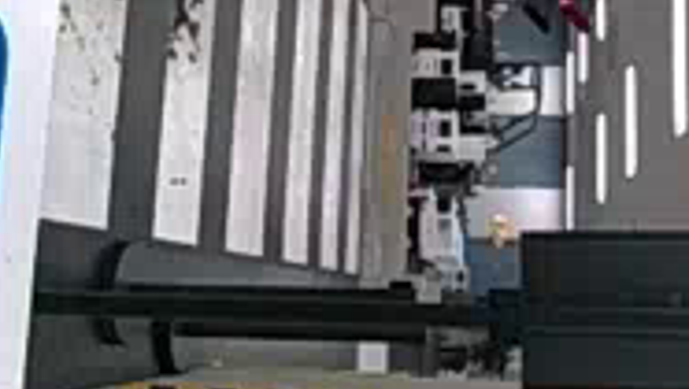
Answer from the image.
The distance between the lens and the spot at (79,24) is 224 cm.
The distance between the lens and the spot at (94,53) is 233 cm.
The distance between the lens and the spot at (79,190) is 226 cm.
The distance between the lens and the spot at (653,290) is 162 cm.
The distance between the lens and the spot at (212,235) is 324 cm.
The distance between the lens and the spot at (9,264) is 60 cm.
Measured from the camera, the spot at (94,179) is 235 cm away.
